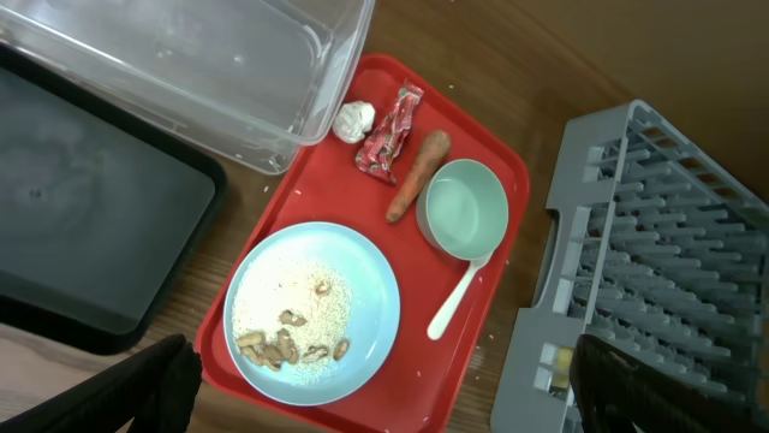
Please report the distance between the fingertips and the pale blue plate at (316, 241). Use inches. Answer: ~12.9 inches.
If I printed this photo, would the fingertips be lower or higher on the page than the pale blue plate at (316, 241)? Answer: Lower.
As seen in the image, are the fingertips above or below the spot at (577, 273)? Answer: Below.
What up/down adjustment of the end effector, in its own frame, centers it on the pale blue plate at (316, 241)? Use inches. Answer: Down 5.2 inches.
